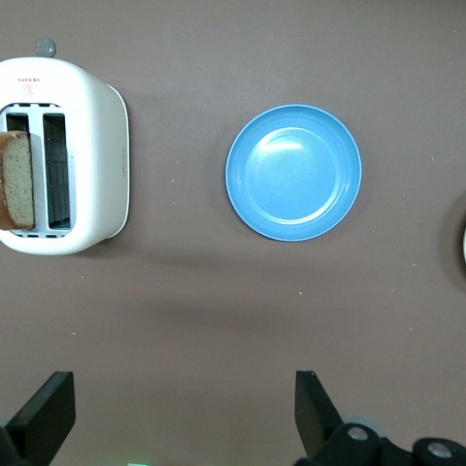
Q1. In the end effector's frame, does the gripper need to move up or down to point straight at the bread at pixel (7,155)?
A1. Up.

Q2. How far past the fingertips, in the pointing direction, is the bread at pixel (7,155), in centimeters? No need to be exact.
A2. ~22 centimeters.

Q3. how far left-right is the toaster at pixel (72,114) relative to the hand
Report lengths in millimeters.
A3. Left 141 millimeters.

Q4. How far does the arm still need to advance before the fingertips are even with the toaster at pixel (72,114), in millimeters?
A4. ~262 millimeters.

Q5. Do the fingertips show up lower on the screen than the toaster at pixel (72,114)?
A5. Yep.

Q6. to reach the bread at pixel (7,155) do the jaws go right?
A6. Nope.

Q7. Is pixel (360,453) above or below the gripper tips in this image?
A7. Below.

